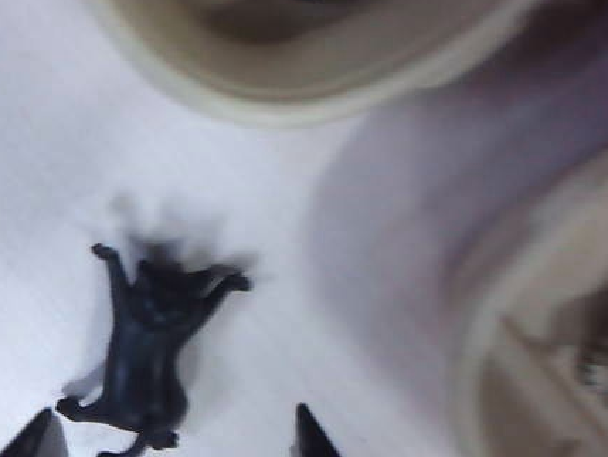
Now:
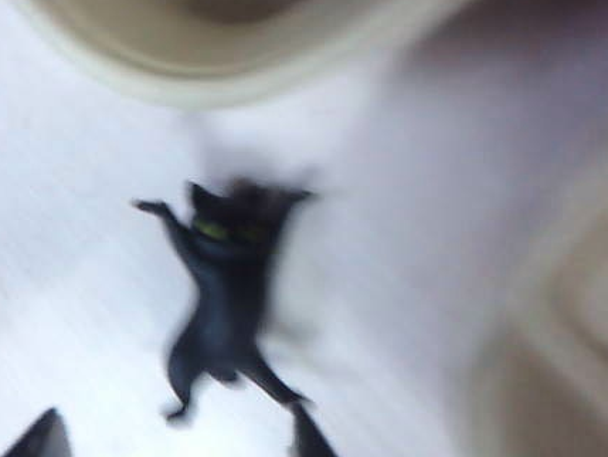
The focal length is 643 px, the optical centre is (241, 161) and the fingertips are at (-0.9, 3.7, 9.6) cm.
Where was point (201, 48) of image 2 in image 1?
[237, 67]
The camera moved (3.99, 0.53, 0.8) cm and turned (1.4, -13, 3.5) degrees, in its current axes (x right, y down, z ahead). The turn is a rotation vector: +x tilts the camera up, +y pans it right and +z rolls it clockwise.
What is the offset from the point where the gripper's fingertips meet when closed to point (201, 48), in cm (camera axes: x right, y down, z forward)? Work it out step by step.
Match in image 1: (237, 67)
Lens distortion: small
Corrected for the turn = (237, 67) rotated by (-1.4, 13, -3.5) degrees = (379, 77)
Shift in x = 379 - 201 = 178 px
Pixels from centre = 379 - 241 = 138 px
Depth = (focal length * move right - pixels from centre * move ahead) / shift = (643 * 3.99 - 138 * 0.8) / 178 = (2565.57 - 110.4) / 178 = 2455.17 / 178 = 13.8 cm
Right of the camera = (x - centre x) * depth / focal length = (201 - 241) * 13.8 / 643 = -0.9 cm
Down from the camera = (y - centre y) * depth / focal length = (48 - 161) * 13.8 / 643 = -2.4 cm
From the fingertips = (right, down, depth) - fingertips = (-0.9, -2.4, 13.8) - (-0.9, 3.7, 9.6) = (0.0, -6.1, 4.2) cm
Is that point where the fingertips would close? no
